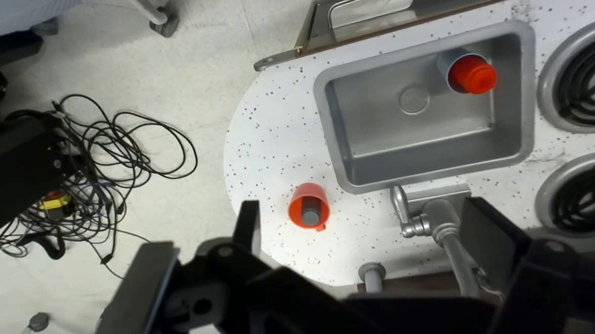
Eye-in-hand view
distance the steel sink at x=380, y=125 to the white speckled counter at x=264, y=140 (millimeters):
176
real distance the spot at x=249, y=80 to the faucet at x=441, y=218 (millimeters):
731
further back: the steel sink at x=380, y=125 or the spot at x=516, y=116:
steel sink at x=380, y=125
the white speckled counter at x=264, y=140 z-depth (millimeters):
505
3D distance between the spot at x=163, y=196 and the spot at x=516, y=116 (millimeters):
1109
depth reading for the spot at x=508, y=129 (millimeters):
496
